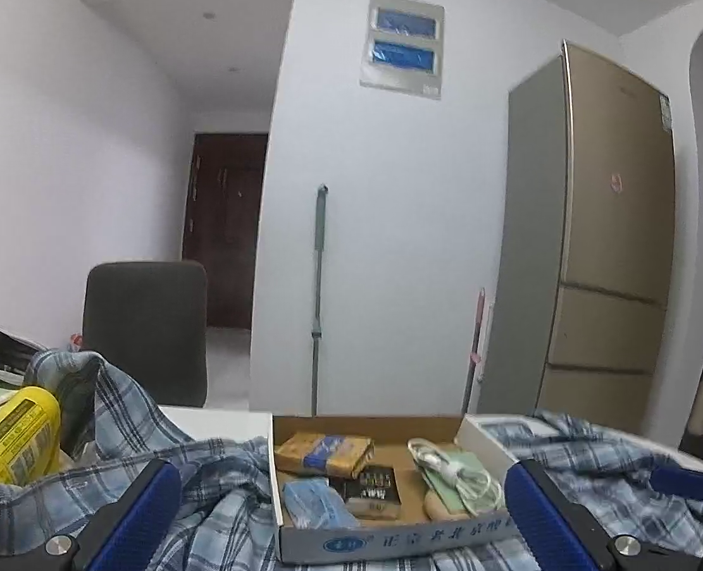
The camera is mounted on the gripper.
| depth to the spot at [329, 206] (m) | 1.5 |
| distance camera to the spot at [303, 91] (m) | 1.4 |
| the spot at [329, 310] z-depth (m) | 1.5 |
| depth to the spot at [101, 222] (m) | 2.3 |
